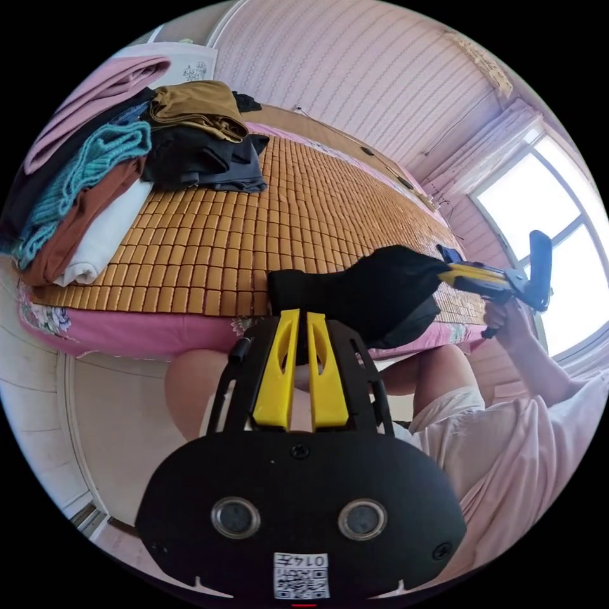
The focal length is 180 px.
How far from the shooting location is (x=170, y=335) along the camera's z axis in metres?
0.24

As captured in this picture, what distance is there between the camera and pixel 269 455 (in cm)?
4.4

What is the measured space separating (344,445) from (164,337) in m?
0.32

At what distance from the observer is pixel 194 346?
26.4 cm

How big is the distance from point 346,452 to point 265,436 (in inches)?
1.06

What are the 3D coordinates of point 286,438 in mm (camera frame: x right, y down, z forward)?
(-7, 42, 50)

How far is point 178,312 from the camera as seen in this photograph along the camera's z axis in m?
0.24

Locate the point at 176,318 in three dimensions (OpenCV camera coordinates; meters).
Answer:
(-0.211, 0.013, 0.240)

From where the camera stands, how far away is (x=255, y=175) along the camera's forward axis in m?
0.38

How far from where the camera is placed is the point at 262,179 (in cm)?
39.9

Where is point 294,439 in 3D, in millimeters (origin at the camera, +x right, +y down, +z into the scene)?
(-4, 42, 49)

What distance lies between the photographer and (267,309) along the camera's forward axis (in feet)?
0.99

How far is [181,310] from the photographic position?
243mm

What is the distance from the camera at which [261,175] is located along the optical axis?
39.4 cm
